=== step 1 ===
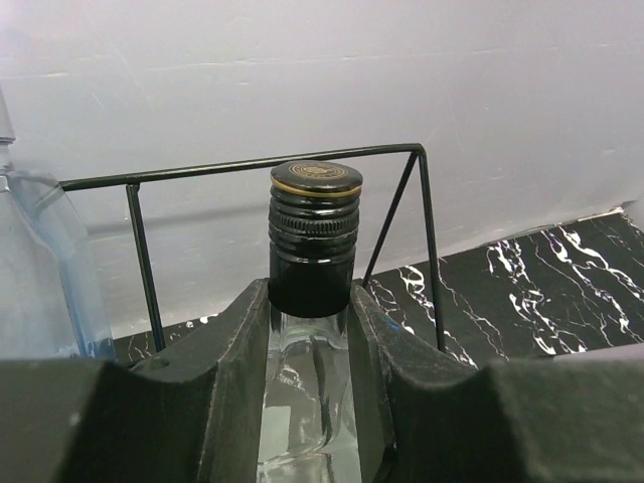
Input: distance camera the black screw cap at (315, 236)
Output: 10.6 centimeters
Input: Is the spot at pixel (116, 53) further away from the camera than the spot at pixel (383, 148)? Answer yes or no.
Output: no
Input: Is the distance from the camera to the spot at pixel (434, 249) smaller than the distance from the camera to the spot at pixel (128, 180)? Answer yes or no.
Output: no
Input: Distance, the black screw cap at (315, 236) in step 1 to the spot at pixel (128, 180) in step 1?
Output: 12.7 centimeters
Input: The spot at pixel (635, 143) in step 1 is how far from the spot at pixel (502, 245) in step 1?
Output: 19.5 centimeters
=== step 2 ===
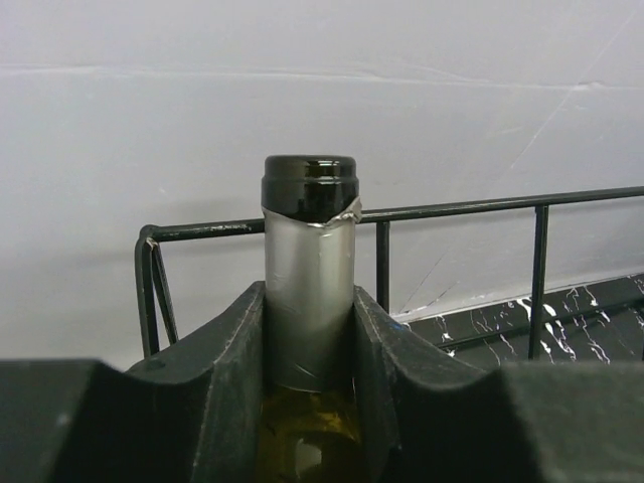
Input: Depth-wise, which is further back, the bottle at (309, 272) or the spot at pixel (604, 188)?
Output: the spot at pixel (604, 188)
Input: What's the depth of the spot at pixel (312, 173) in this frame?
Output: 10.0 centimeters
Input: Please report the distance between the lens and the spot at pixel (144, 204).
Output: 17.0 centimeters
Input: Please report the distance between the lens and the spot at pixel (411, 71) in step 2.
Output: 15.5 centimeters
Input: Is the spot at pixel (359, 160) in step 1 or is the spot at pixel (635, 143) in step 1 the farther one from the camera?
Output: the spot at pixel (635, 143) in step 1
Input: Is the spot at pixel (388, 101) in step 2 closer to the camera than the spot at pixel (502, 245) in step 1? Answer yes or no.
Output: yes
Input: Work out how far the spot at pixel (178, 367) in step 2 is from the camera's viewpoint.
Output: 7.0 centimeters
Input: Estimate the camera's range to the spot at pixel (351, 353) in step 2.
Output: 11.9 centimeters
